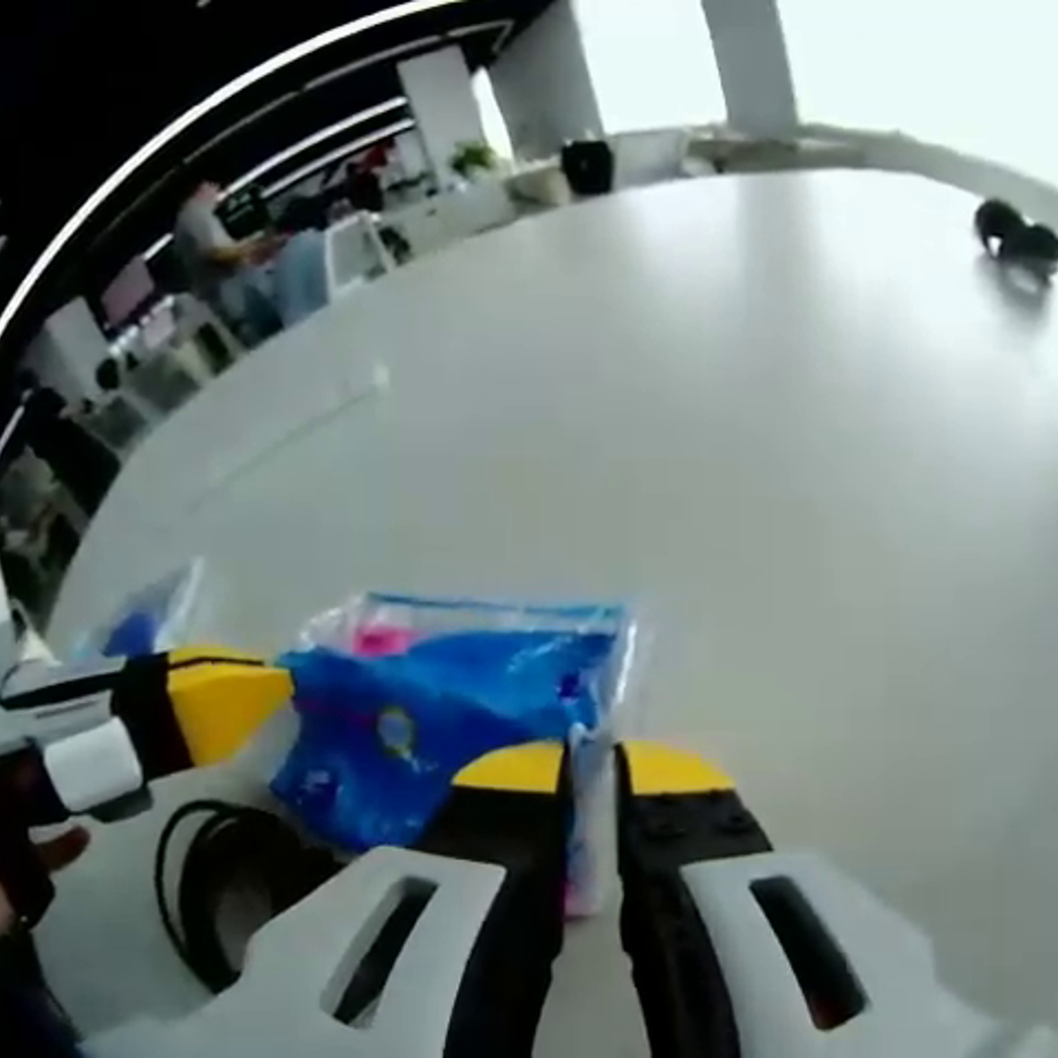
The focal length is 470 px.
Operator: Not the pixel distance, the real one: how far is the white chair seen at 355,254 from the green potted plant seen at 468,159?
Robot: About 151.4 centimetres
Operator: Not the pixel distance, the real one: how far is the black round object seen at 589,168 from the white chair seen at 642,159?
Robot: About 25.5 centimetres
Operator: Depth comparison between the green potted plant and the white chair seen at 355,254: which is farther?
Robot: The green potted plant
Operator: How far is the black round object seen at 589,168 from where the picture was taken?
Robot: About 167.7 centimetres
